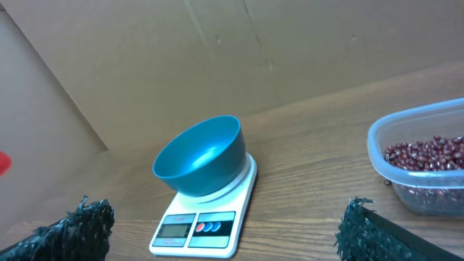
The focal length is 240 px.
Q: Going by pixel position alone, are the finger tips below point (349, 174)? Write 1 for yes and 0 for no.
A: 1
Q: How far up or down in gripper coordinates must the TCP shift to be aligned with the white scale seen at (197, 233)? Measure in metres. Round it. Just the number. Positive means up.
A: -0.21
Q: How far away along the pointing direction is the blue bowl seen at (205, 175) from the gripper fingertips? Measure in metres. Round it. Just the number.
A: 0.21
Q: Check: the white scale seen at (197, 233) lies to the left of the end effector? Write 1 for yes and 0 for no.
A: 1
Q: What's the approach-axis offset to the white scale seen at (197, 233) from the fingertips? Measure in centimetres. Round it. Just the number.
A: 18
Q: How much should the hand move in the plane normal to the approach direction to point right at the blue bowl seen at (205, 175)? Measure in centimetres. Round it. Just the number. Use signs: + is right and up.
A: [-4, -13]
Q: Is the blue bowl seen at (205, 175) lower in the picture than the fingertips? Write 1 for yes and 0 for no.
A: 0
